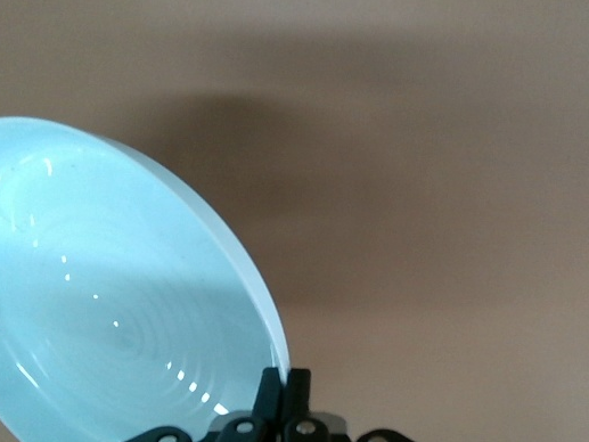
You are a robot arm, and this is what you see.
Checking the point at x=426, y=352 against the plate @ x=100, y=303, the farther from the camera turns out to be the point at x=426, y=352.
